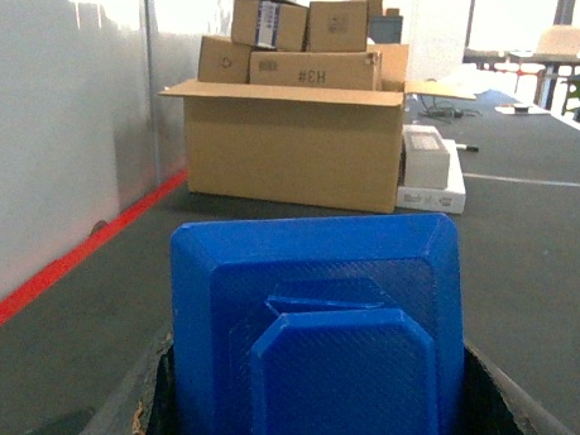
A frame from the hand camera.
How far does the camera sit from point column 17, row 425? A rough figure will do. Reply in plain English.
I'd estimate 499 millimetres.

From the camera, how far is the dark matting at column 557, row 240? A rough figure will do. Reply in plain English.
Roughly 995 millimetres.

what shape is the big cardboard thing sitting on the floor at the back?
it's a rectangular box shape.

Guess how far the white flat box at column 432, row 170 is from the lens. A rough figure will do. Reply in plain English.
The white flat box at column 432, row 170 sits about 1106 millimetres away.

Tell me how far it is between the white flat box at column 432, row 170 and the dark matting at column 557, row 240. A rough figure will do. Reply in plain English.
277 millimetres or so.

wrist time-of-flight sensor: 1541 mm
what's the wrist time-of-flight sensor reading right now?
1541 mm

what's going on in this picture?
a shiny blue object is right up close to the camera, with a dark floor, stacked cardboard boxes and a couple of white boxes behind it.

